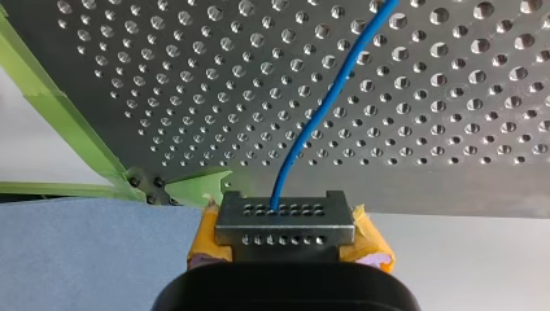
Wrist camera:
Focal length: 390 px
[request] For this image, is the blue-grey sheet at (83,253) less than 20 cm away from the camera? Return JSON.
[reply] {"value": false}
[request] Can you tell if the surface at (4,255) is closer to the camera than the surface at (354,66)? Return JSON.
[reply] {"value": false}
[request] Relative to the camera, is the surface at (417,254) nearer than the surface at (490,193)? Return JSON.
[reply] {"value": false}
[request] Which is the closer of the two, the surface at (71,263) or the surface at (513,130)? Return JSON.
[reply] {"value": "surface at (513,130)"}
[request] Depth of the surface at (155,65) from the viewer, in cm? Return JSON.
[reply] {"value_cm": 27.0}
[request] Length of the straight line joining the blue-grey sheet at (83,253) and the surface at (4,255), in cm? Return JSON.
[reply] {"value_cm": 12.8}
